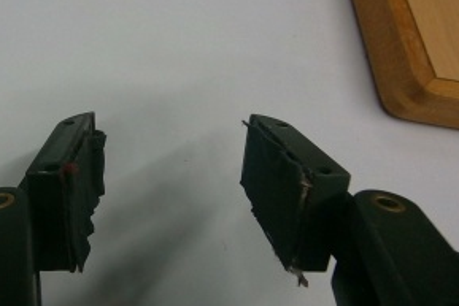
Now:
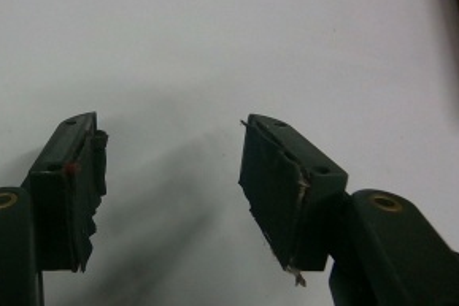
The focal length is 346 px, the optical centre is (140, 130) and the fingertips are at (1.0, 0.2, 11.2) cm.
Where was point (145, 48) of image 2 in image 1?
[133, 52]
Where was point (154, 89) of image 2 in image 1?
[146, 92]
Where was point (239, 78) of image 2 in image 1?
[222, 82]
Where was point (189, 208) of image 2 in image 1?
[184, 210]
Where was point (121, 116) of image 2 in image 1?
[116, 119]
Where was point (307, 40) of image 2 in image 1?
[278, 45]
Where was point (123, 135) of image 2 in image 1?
[118, 138]
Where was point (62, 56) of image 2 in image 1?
[51, 60]
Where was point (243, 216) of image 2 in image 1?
[236, 218]
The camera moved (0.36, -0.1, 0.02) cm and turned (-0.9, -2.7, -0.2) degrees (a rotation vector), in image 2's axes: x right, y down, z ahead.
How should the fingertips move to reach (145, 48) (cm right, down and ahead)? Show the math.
Same point in image 1: (133, 52)
Lens distortion: small
Without the rotation = (133, 52) rotated by (0.9, 2.7, 0.2) degrees = (150, 46)
Shift in x = 150 − 145 = 5 px, too small to triangulate
Estimated depth ≈ 15.0 cm
Right of the camera = (x − centre x) × depth ÷ focal length = (145 − 140) × 15.0 ÷ 346 = 0.2 cm
Down from the camera = (y − centre y) × depth ÷ focal length = (48 − 130) × 15.0 ÷ 346 = -3.6 cm
Offset = (right, down, depth) − fingertips = (0.2, -3.6, 15.0) − (1.0, 0.2, 11.2) = (-0.8, -3.8, 3.8) cm
Would closing now pinch that exact spot? no
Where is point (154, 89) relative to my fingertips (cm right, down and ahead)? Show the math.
Same point in image 1: (146, 92)
Lens distortion: small, but the shift is too small to rely on once the turn is undone
Estimated depth ≈ 14.0 cm
Right of the camera = (x − centre x) × depth ÷ focal length = (154 − 140) × 14.0 ÷ 346 = 0.6 cm
Down from the camera = (y − centre y) × depth ÷ focal length = (89 − 130) × 14.0 ÷ 346 = -1.7 cm
Offset = (right, down, depth) − fingertips = (0.6, -1.7, 14.0) − (1.0, 0.2, 11.2) = (-0.4, -1.9, 2.8) cm
Would closing now pinch that exact spot? no
